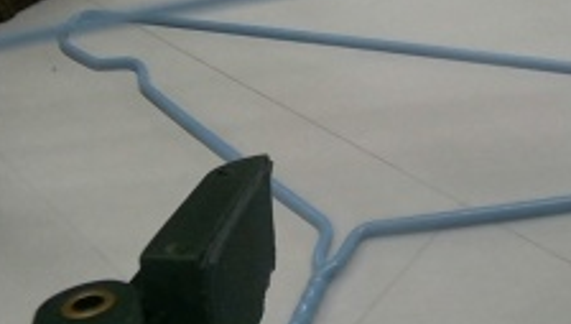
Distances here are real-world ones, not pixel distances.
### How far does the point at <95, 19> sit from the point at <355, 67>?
0.151m

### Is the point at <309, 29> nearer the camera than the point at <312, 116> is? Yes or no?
no

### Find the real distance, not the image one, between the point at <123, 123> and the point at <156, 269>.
0.200m

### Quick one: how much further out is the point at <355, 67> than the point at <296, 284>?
0.067m

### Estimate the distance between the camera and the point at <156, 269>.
0.070m

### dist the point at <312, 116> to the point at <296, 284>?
0.080m

